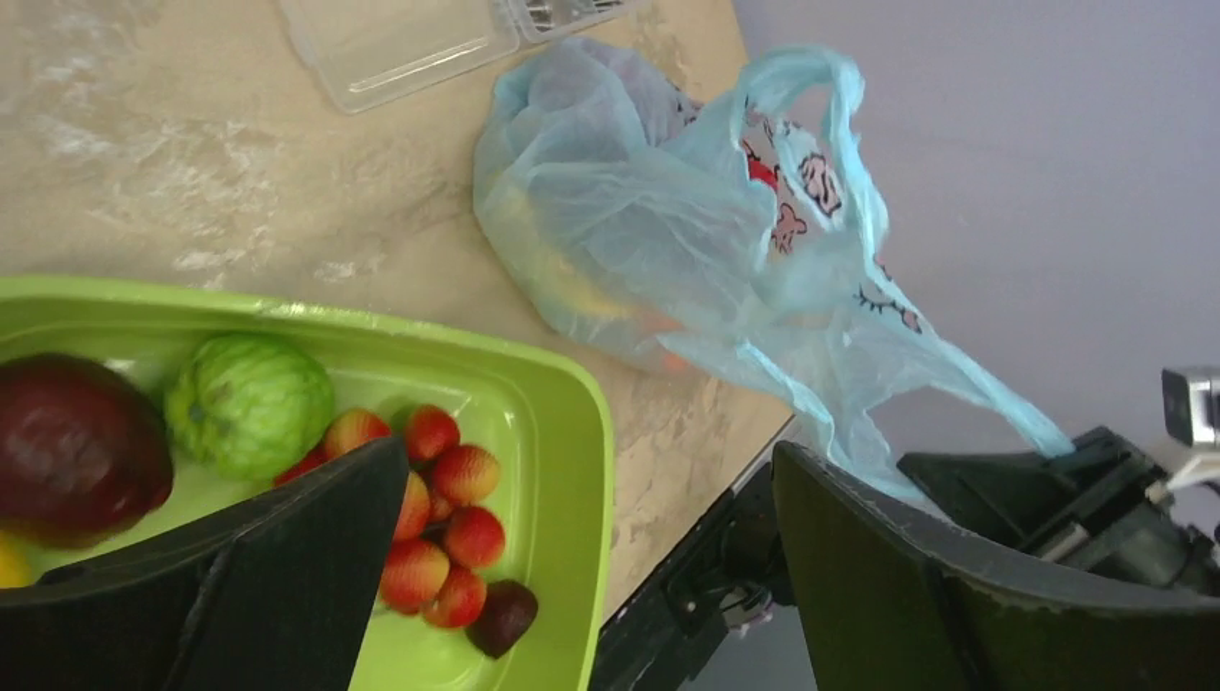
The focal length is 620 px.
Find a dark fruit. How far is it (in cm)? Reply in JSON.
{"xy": [510, 608], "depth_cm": 41.2}
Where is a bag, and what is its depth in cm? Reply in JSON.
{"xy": [684, 226], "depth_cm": 34.6}
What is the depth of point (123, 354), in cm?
29.9
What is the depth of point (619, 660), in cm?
53.5
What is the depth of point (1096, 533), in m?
0.340
